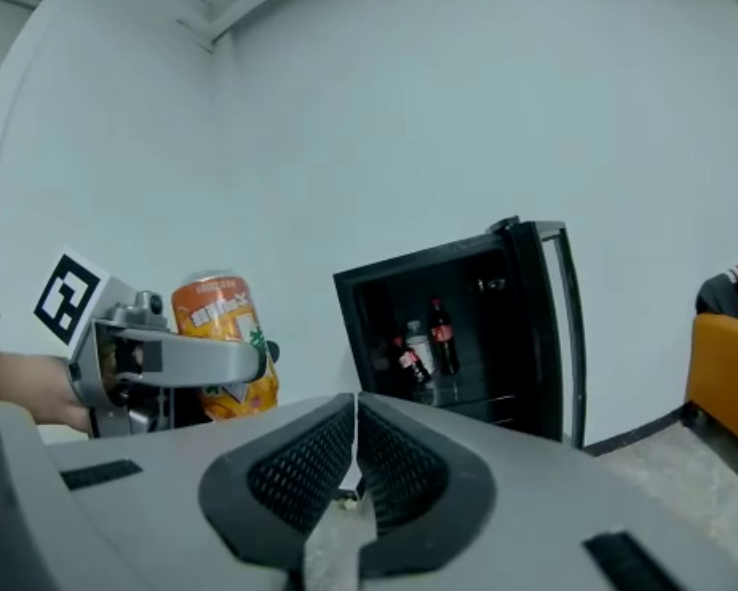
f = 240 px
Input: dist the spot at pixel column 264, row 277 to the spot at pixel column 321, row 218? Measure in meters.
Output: Somewhere around 0.374 meters.
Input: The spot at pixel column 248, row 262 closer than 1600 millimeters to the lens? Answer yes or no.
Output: Yes.
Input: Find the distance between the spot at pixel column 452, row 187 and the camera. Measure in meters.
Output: About 0.773 meters from the camera.
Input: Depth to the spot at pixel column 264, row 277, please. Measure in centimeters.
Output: Roughly 101.3 centimeters.
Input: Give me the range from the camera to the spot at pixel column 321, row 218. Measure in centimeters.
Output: About 91.4 centimeters from the camera.
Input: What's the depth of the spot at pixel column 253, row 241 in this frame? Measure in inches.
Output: Estimated at 39.7 inches.
